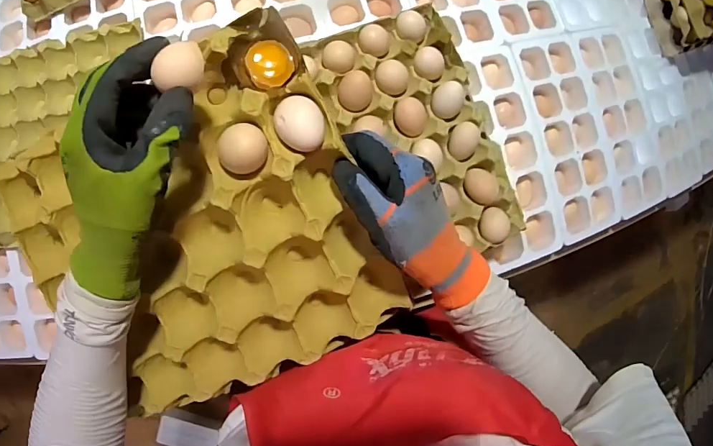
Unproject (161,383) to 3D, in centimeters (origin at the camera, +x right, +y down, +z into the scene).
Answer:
(-16.6, 15.3, 35.7)

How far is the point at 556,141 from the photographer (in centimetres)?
62.9

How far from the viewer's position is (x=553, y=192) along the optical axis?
594mm

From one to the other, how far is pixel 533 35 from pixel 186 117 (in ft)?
1.84

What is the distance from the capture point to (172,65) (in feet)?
0.78

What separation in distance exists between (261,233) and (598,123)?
560 mm

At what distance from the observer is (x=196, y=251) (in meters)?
0.33

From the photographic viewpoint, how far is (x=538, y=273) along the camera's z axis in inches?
67.80

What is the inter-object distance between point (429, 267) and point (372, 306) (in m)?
0.08

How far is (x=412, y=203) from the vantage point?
311 mm

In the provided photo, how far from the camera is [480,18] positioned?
0.61 meters

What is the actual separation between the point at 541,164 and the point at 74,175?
1.885ft

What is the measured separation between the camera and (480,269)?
0.33 metres

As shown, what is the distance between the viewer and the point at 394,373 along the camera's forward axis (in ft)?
1.00

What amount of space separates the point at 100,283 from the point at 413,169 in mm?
225

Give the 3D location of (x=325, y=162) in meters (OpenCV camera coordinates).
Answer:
(-0.025, -0.049, 0.357)

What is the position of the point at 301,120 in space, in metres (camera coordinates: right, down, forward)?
(-0.039, -0.072, 0.306)
